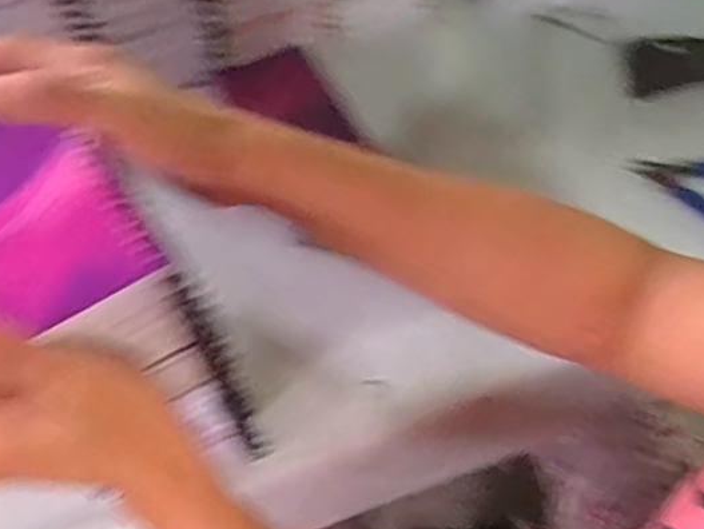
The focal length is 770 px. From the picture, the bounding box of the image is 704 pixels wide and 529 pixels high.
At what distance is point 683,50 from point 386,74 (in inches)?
9.64

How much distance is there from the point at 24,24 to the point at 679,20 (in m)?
0.503

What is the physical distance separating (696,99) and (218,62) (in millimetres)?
390

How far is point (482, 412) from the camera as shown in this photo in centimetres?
51.7

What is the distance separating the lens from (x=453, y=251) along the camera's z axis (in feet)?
1.169

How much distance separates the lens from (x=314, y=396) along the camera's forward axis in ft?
1.643

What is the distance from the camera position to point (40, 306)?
29.4 centimetres

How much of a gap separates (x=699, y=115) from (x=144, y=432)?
51.8 cm

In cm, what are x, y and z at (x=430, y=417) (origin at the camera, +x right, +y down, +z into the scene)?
(5.1, 9.9, 50.3)

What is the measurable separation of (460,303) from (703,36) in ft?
1.334

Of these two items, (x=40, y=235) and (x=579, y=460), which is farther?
(x=579, y=460)

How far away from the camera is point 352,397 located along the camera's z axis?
50.4 centimetres

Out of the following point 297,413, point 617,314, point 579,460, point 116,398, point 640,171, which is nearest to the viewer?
point 116,398

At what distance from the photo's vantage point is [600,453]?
642 mm

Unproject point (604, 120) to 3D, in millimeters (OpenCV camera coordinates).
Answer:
(211, -120, 648)

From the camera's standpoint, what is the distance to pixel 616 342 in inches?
13.96

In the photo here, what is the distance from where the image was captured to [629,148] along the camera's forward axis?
0.648 metres

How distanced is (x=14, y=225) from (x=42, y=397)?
0.073m

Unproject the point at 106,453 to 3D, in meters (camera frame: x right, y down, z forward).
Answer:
(-0.096, 0.074, 0.299)

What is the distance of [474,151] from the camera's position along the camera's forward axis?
60.3 cm

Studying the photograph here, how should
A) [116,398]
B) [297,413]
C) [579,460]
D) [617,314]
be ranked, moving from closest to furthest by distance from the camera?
1. [116,398]
2. [617,314]
3. [297,413]
4. [579,460]

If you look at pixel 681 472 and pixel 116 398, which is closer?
pixel 116 398

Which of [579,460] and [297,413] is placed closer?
[297,413]
